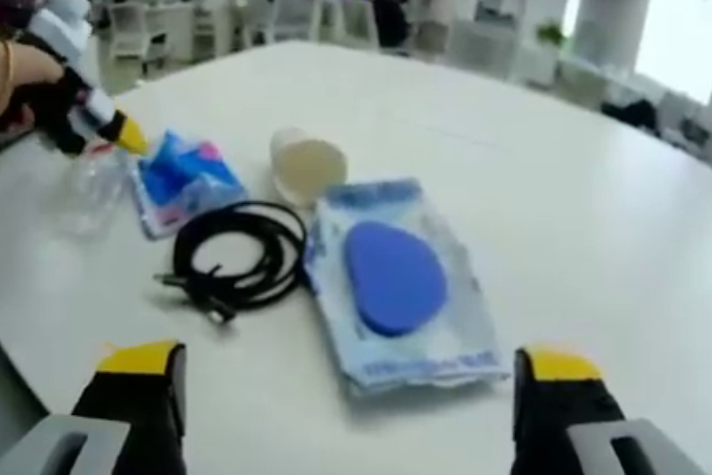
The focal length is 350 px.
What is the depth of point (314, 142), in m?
0.315
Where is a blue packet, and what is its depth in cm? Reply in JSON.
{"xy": [173, 181], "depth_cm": 32.9}
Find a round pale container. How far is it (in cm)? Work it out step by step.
Position in the image: (307, 165)
Edge pixels: (273, 183), (330, 143)
Size in pixels = √((330 − 273)² + (183 − 143)²) = 70 px
Real size ≈ 6.5 cm
Depth = focal length × real size / size in pixels = 350 × 6.5 / 70 = 32.5 cm
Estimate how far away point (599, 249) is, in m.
0.322
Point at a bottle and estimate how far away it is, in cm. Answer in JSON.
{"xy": [97, 190], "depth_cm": 32.8}
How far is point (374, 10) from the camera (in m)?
2.236
